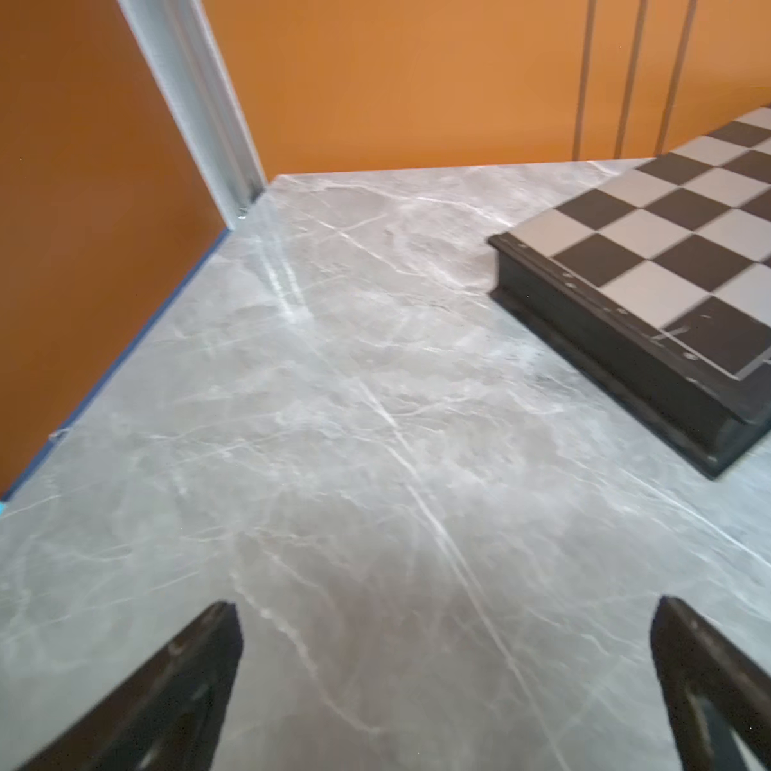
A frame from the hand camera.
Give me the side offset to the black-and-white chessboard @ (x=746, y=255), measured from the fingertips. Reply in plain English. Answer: From here, 14.8 centimeters to the right.
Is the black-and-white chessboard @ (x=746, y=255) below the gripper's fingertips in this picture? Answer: No.
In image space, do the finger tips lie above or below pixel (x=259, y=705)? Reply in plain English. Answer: In the photo, the finger tips are above pixel (x=259, y=705).
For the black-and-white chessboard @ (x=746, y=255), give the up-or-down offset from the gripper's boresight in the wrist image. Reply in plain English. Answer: Shift 4.2 centimeters up to line up.
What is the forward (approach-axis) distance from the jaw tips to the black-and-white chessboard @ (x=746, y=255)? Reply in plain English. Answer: 15.6 centimeters from the fingertips.
